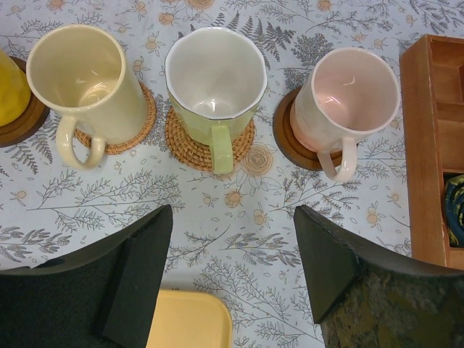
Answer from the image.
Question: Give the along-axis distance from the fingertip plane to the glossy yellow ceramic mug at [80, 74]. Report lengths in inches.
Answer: about 7.3 inches

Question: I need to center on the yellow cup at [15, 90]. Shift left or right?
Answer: left

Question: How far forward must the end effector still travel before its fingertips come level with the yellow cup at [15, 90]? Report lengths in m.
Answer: about 0.174 metres

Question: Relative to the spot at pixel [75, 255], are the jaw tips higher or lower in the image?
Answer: higher

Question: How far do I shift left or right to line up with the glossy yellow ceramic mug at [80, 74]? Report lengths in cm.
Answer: 16.0 centimetres to the left

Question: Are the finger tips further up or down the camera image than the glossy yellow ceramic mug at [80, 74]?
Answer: down

